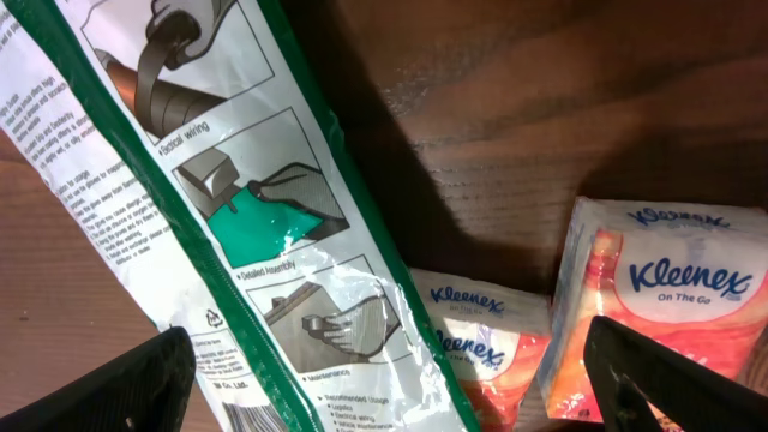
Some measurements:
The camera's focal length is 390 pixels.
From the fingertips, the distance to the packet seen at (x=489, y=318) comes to 1.9 inches.
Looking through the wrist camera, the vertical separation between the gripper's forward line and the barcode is 3.2 inches down.
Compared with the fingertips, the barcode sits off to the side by 2.4 inches left.
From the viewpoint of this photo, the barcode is 6.8 inches away.
